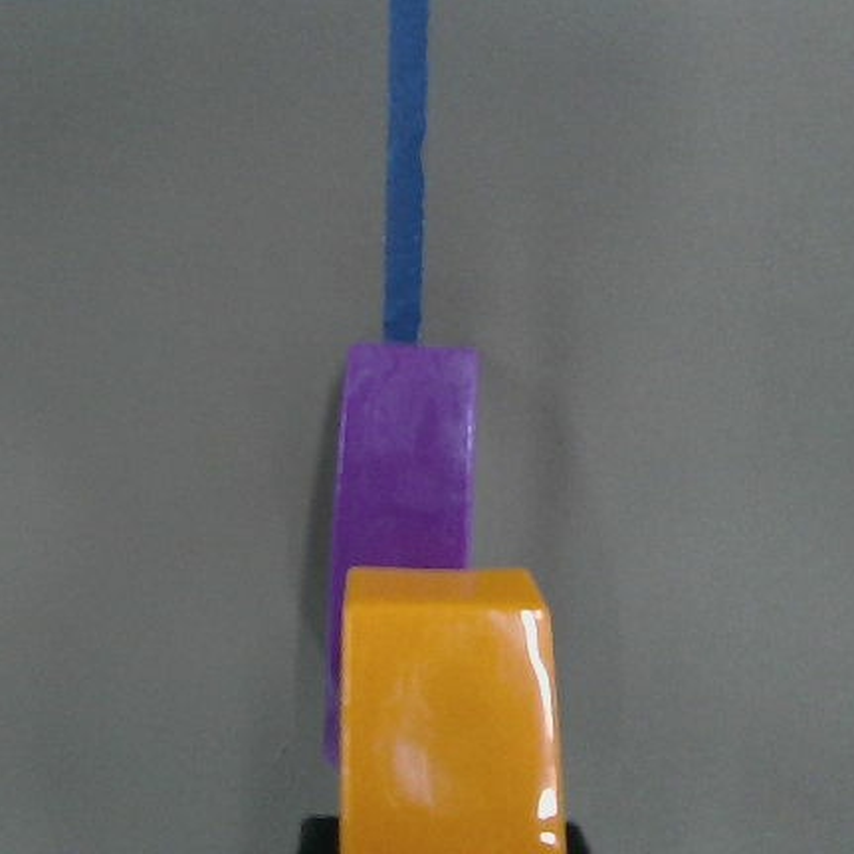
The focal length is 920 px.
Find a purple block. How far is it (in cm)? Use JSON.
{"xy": [407, 432], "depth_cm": 20.8}
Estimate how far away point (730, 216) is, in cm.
22.3
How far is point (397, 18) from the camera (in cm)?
22.7
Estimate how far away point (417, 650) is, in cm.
14.4
